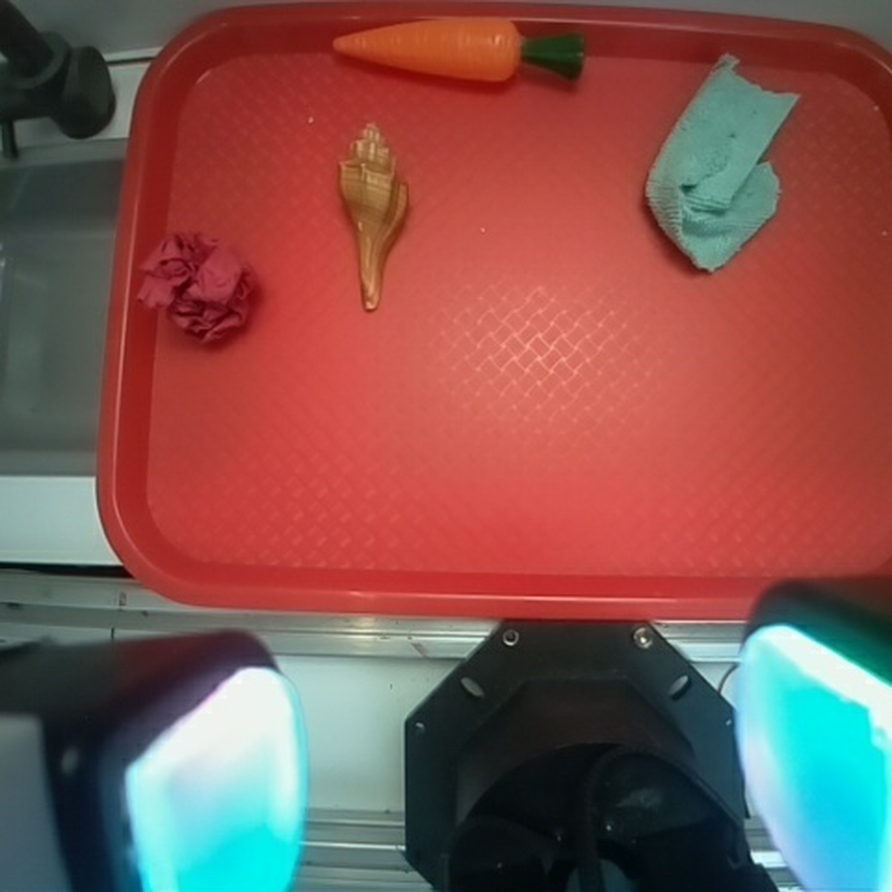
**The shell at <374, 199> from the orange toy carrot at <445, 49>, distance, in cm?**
Looks like 8.7cm.

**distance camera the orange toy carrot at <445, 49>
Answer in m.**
It's roughly 0.288m from the lens.

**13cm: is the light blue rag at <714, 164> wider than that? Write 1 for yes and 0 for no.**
0

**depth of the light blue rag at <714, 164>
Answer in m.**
I'd estimate 0.283m.

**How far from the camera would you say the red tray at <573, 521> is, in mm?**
About 290mm from the camera.

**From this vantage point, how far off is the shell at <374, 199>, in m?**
About 0.274m from the camera.

